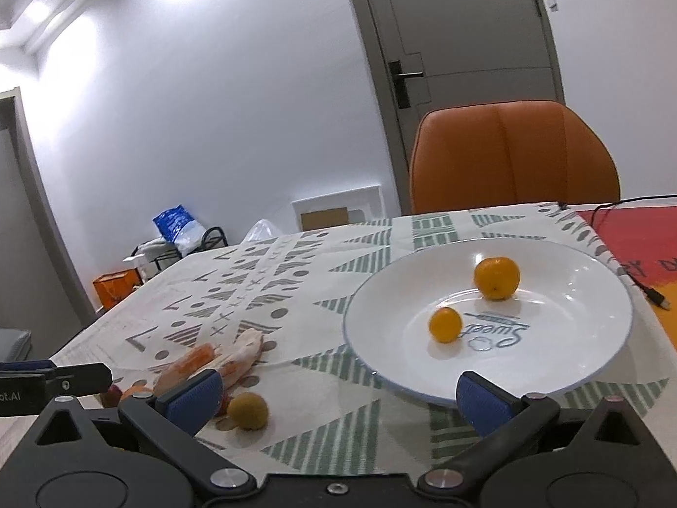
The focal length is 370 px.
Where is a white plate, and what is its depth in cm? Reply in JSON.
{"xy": [565, 323], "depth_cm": 23.1}
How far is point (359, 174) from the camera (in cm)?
172.0
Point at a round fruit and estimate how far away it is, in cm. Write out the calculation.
Position in the image: (497, 277)
Opposite edges: (496, 256), (496, 300)
Apparent span = 300 - 256 = 44 px
Real span ~ 3.5 cm
Distance = focal length * real span / apparent span = 370 * 3.5 / 44 = 29.4 cm
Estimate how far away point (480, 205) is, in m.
0.715
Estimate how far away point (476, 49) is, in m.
1.312
